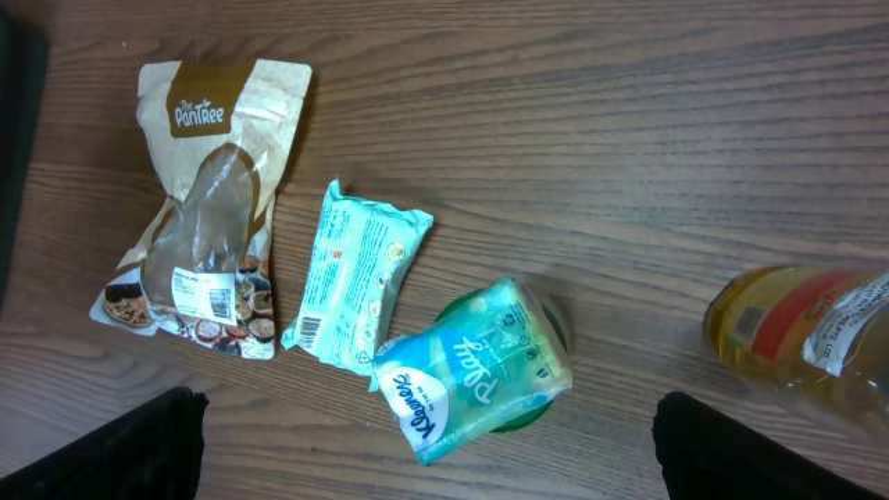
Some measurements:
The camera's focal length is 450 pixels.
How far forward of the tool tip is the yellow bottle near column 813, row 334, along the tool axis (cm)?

~4.5 cm

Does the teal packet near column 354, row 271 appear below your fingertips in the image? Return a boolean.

false

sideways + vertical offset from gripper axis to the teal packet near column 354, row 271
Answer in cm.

5.8 cm left and 6.7 cm down

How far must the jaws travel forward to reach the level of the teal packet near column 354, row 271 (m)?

~0.192 m

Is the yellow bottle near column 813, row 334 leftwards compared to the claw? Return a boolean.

false

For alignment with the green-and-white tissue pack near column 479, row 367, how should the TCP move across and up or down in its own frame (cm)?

1.6 cm right and 4.8 cm down

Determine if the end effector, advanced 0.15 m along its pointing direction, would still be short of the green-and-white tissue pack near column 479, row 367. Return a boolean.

false

